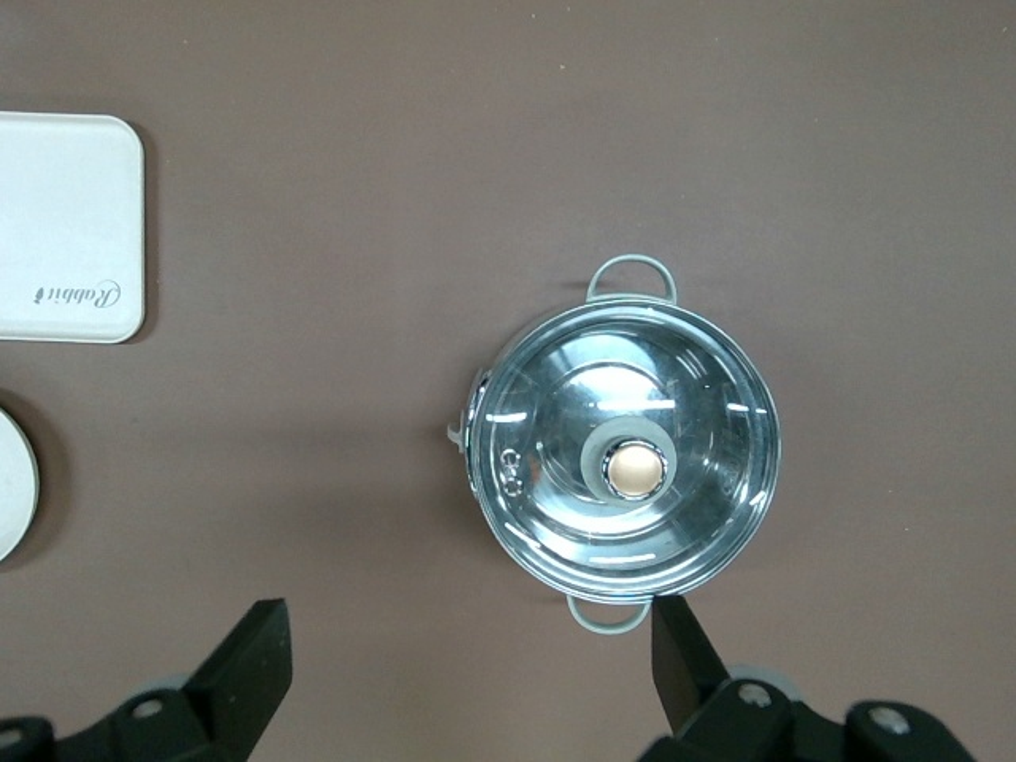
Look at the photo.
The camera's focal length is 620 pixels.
1. I'm about to grab the lidded steel pot at x=621, y=451. How wide is it?
Options: 40 cm | 9 cm | 24 cm | 15 cm
24 cm
2. Who's farther from the camera here, the lidded steel pot at x=621, y=451 or the tray at x=67, y=227?
Options: the lidded steel pot | the tray
the tray
3. Not the pixel distance, the real one: how far is the tray at x=67, y=227 from the lidded steel pot at x=621, y=451?
Options: 41 cm | 58 cm
58 cm
